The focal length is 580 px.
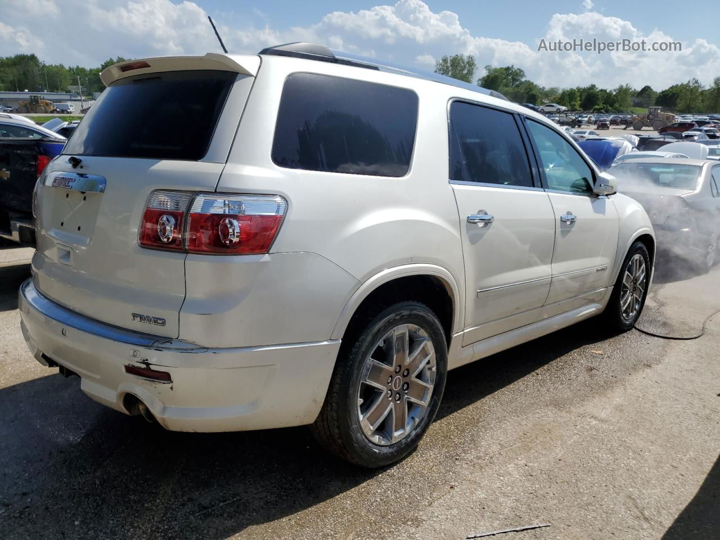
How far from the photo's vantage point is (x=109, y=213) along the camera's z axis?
2.42 m

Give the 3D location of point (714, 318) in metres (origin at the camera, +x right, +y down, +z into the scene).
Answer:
(3.52, 0.48, 5.80)

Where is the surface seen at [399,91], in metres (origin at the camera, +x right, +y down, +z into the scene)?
(0.20, -0.90, 2.94)

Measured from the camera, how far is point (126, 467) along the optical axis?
282 centimetres

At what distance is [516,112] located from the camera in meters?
3.84

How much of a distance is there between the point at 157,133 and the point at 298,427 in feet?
5.83

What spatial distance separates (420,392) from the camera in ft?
9.92

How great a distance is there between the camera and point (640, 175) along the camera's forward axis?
855 cm

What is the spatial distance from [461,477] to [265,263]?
1.49 m

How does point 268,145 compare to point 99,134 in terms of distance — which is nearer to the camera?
point 268,145

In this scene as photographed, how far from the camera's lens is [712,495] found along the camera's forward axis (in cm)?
283

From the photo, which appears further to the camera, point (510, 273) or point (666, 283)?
point (666, 283)

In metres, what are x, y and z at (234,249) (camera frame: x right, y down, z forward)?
(-0.47, -0.08, 2.20)

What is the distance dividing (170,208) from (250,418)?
0.89 m

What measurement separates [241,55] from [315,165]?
56 centimetres

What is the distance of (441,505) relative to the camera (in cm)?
264

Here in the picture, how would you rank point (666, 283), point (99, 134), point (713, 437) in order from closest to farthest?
1. point (99, 134)
2. point (713, 437)
3. point (666, 283)

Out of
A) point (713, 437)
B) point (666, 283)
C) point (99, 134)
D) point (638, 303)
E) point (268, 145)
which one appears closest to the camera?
point (268, 145)

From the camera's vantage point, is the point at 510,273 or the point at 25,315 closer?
the point at 25,315

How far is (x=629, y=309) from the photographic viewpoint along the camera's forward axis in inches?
204

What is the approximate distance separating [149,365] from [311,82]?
53.9 inches

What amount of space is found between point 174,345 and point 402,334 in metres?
1.11

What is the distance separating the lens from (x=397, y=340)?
2842mm
